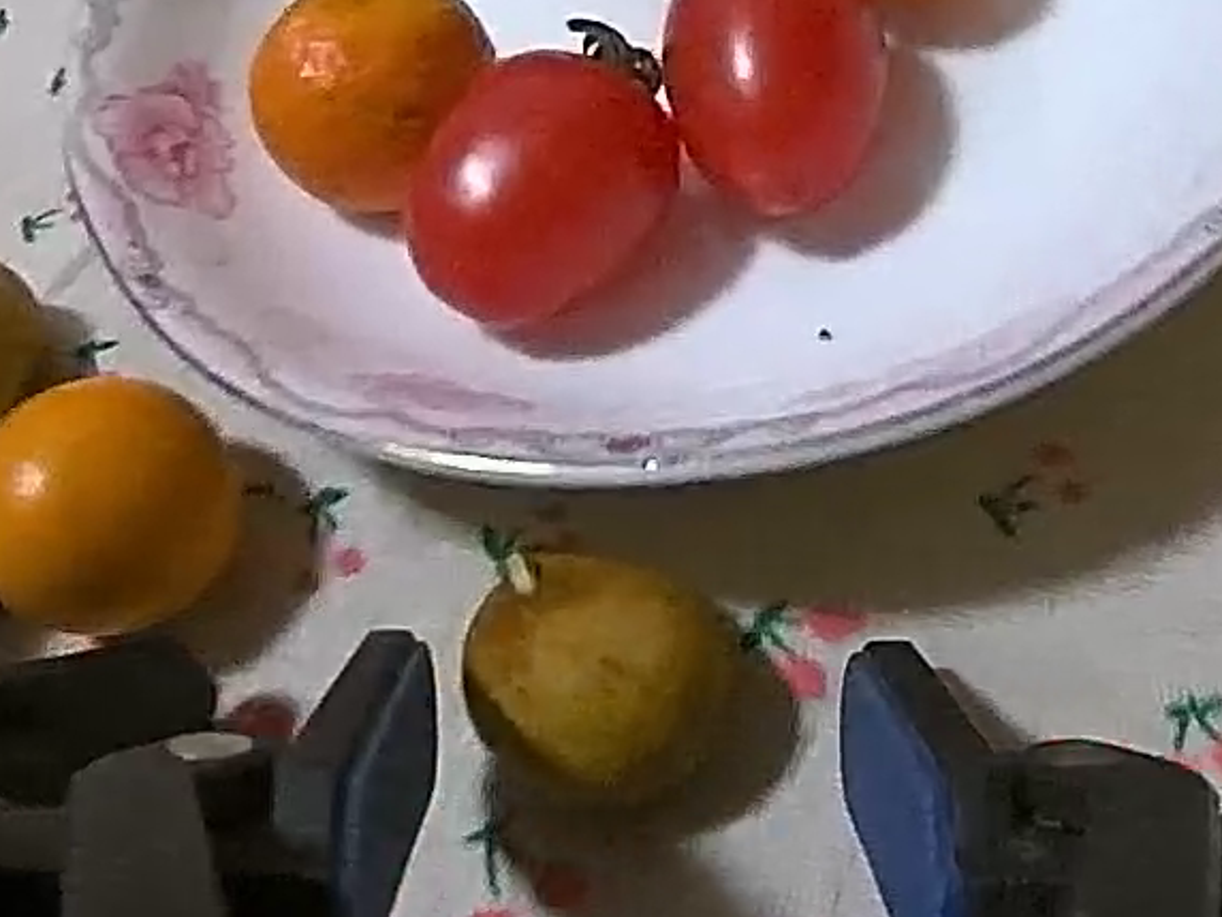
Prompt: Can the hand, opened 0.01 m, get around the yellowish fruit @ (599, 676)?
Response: no

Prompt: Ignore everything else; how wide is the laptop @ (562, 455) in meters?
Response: no laptop in view

